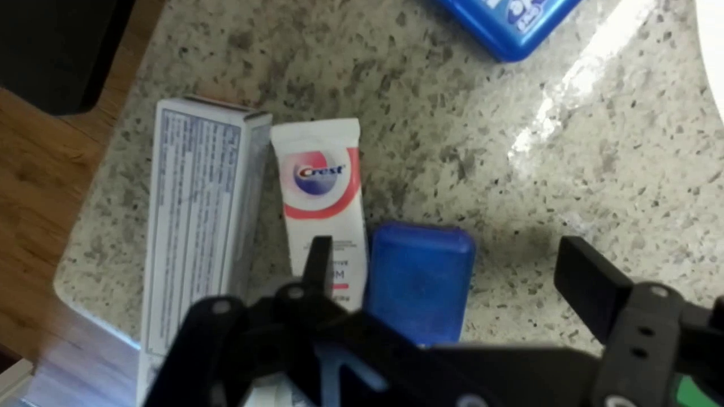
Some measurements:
- Where in the image do you see the Crest tube, and how far from the camera (in centimetres)? Don't guess: give "NOT_FOUND" if it isn't shown.
- (319, 194), 17.2 centimetres
- Is there a printed blue box in this image?
- yes
- At which pixel can you see a long white toothpaste box, and how far away, in centimetres? Don't guess: give "NOT_FOUND" if it isn't shown.
- (195, 226), 15.6 centimetres
- How far is the plain blue box from me, looking through this camera, in centimetres? Tell me briefly. Don't guess: give "NOT_FOUND" if it isn't shown.
- Roughly 16.8 centimetres.
